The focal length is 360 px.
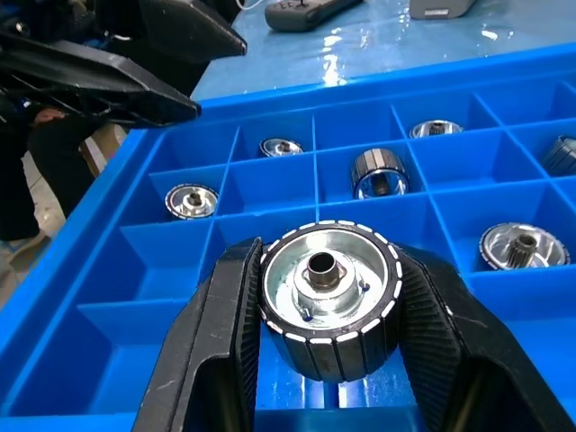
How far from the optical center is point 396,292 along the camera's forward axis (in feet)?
0.25

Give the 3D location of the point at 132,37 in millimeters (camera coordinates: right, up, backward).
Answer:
(-69, 80, -155)

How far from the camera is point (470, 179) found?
0.20 meters

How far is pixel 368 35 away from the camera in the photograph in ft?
1.52

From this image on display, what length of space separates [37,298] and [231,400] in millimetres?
113

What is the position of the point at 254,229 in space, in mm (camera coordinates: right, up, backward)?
(-16, -6, -176)

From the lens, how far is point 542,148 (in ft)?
0.62

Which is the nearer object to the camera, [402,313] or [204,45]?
[402,313]

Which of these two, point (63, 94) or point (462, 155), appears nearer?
point (63, 94)

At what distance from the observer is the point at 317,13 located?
1.628 ft

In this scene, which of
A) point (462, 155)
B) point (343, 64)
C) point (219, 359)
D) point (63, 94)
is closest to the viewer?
point (219, 359)

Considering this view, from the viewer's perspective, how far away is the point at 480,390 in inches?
2.39

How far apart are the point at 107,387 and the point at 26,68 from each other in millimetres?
125

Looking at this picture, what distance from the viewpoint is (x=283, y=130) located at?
23.6 centimetres

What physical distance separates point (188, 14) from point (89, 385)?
0.16m

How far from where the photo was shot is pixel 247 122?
23.6 cm

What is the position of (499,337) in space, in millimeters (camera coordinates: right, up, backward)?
(37, -21, -61)

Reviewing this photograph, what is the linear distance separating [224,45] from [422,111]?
0.439ft

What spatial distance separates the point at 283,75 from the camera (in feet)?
1.37

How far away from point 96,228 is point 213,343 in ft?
0.46

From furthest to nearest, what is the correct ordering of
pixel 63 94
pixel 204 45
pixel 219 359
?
pixel 204 45
pixel 63 94
pixel 219 359

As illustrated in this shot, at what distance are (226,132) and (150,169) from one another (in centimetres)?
5.6
